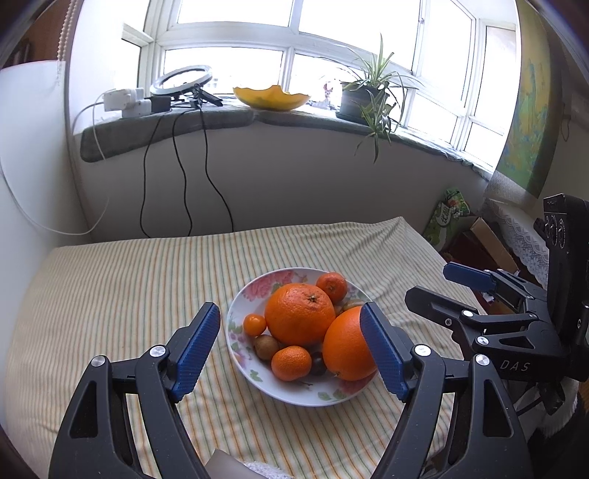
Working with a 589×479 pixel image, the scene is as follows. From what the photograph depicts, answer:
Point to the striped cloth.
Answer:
[110,295]

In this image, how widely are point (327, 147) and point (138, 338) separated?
21.21 inches

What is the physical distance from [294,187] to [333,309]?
392 mm

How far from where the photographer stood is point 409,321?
283 millimetres

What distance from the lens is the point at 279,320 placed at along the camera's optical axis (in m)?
0.212

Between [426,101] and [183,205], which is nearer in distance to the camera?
[183,205]

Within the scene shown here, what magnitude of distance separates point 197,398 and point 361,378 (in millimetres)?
160

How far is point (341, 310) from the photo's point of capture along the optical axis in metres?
0.256

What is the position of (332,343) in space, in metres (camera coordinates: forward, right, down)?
(0.185, 0.037, 0.087)

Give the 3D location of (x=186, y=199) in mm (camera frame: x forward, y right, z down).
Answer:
(476, -240, -106)

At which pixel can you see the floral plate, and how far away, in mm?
(258, 291), 271 mm

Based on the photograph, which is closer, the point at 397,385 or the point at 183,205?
the point at 397,385

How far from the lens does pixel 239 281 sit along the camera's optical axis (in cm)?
31.1

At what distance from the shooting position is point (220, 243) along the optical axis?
368 millimetres

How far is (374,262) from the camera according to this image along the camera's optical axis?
38.5 cm

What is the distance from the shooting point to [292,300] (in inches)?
8.64

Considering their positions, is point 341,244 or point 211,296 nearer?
point 211,296

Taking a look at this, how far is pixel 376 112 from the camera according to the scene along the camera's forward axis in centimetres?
41.0

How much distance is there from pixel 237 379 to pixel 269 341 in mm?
55
